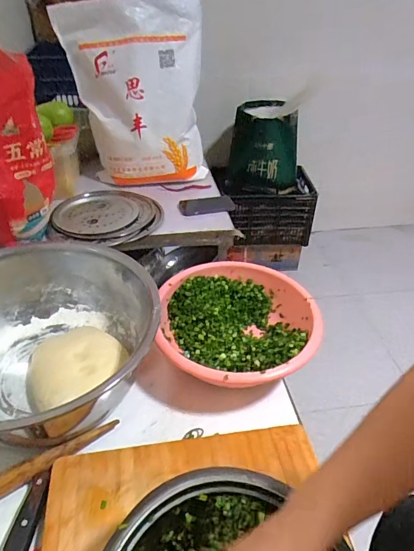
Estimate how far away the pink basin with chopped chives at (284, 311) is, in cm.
72.9
